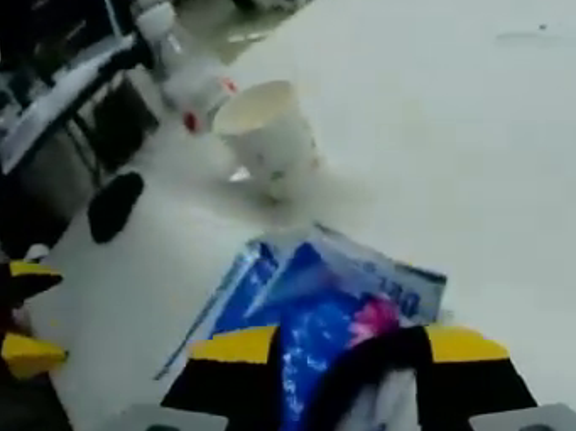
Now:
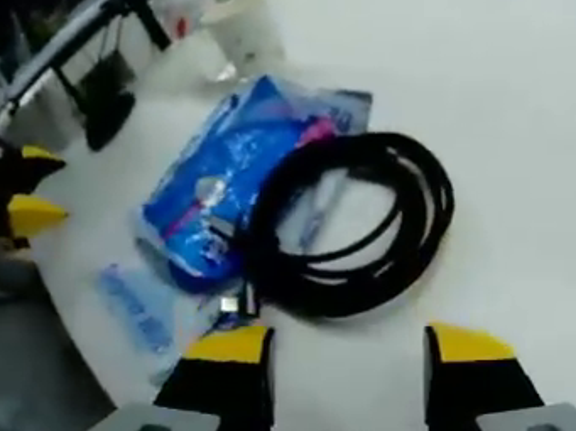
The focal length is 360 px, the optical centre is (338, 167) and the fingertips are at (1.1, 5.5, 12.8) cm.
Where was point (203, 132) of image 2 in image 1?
[230, 286]
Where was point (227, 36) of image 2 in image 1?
[247, 150]
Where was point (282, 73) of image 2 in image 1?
[321, 207]
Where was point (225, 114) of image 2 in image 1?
[255, 269]
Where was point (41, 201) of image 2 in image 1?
[37, 344]
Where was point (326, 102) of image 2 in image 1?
[384, 275]
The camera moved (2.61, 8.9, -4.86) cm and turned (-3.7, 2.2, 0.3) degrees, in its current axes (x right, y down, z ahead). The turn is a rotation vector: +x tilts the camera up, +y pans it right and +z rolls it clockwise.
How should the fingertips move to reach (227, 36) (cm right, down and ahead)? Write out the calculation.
Match in image 1: (247, 150)
Lens distortion: too large to triangulate
Estimated depth: about 29.2 cm
Right of the camera: about -9.9 cm
Down from the camera: about -11.6 cm
From the fingertips = (right, down, depth) - fingertips = (-9.9, -11.6, 29.2) - (1.1, 5.5, 12.8) = (-11.0, -17.1, 16.4) cm
Between the fingers? no
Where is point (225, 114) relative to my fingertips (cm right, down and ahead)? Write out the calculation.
Match in image 1: (255, 269)
Lens distortion: small
Corrected for the turn = (255, 269) rotated by (3.7, -2.2, -0.3) degrees = (242, 246)
Parallax in y = 246 - 114 = 132 px
Pixels from centre = 246 - 167 = 79 px
Depth = (focal length * move down - pixels from centre * move ahead) / parallax = (360 * 8.9 - 79 * (-4.86)) / 132 = (3204 - (-383.94)) / 132 = 3587.94 / 132 = 27.2 cm
Right of the camera: about -8.9 cm
Down from the camera: about -4.2 cm
From the fingertips = (right, down, depth) - fingertips = (-8.9, -4.2, 27.2) - (1.1, 5.5, 12.8) = (-10.0, -9.7, 14.4) cm
Between the fingers? no
